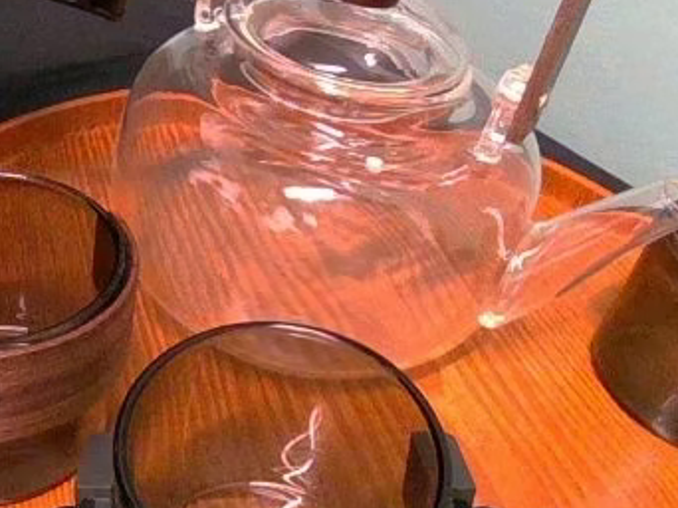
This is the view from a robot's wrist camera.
**Question:** Can you tell how far pixel (320, 342) is from the camera? Tell me briefly.
**Answer:** I'd say 18.5 cm.

**Question:** Can you tell how far pixel (629, 90) is from the camera? Tell me briefly.
**Answer:** I'd say 41.9 cm.

**Question:** Can you tell how far pixel (94, 260) is from the camera? Tell me briefly.
**Answer:** I'd say 20.9 cm.

**Question:** Can you tell how far pixel (226, 74) is from the camera? Tell me briefly.
**Answer:** I'd say 23.1 cm.

**Question:** Can you tell how far pixel (217, 427) is from the camera? Tell me briefly.
**Answer:** I'd say 18.7 cm.

**Question:** Can you tell how far pixel (179, 425) is from the camera? Tell me briefly.
**Answer:** I'd say 18.1 cm.

**Question:** Is pixel (415, 147) less than 10 cm out from the lens? Answer yes or no.
**Answer:** no

**Question:** Between pixel (217, 427) and pixel (629, 90), how far is it? Tell me briefly.
**Answer:** roughly 31.8 cm

